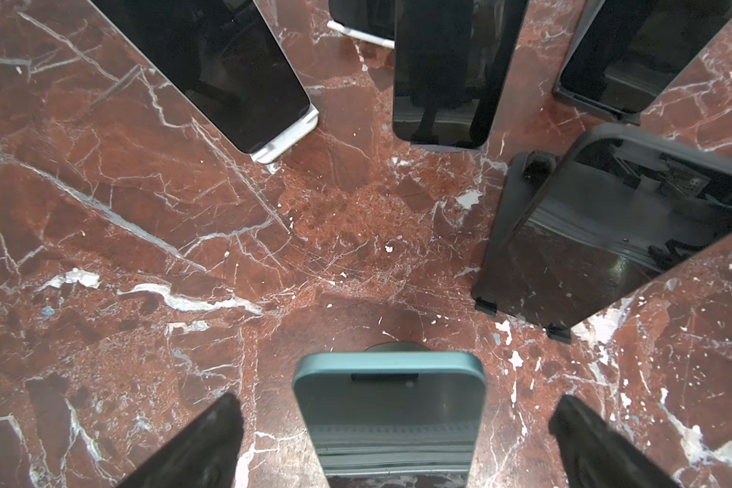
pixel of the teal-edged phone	(390, 412)
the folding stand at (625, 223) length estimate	14.0 centimetres
